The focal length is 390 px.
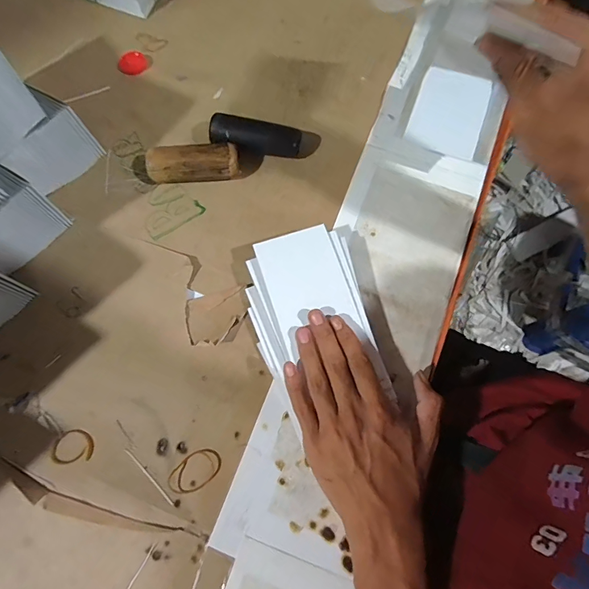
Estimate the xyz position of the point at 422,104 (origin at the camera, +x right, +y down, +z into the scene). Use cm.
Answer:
(14.9, -22.0, 44.8)

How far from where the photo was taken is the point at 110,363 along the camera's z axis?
1.250 feet

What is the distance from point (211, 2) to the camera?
1.710ft

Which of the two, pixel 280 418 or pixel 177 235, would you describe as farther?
pixel 177 235

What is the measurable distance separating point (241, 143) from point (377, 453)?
35.5 centimetres

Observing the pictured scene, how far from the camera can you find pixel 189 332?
391 mm

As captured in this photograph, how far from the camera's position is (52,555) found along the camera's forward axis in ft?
1.082

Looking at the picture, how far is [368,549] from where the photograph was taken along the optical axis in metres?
0.296

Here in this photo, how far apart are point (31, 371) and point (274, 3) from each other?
53.9 cm

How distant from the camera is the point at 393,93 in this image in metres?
0.487

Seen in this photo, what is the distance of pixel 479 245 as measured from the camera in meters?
1.159

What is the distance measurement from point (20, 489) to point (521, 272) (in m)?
1.308

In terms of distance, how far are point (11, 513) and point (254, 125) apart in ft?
1.479

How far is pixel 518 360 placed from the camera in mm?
474

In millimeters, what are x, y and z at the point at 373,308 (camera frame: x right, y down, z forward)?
(82, 15, 403)

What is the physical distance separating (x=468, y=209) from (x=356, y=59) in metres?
0.245

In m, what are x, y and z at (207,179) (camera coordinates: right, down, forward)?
(-0.099, -0.132, 0.441)

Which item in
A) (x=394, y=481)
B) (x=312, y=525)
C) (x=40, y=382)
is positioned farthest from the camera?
(x=40, y=382)

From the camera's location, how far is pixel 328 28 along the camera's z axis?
1.672ft

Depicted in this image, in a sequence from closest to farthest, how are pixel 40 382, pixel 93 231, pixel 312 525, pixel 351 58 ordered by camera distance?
pixel 312 525 < pixel 40 382 < pixel 93 231 < pixel 351 58

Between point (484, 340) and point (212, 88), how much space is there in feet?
3.276

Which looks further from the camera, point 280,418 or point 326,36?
point 326,36

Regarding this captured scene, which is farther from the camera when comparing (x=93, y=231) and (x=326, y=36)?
(x=326, y=36)
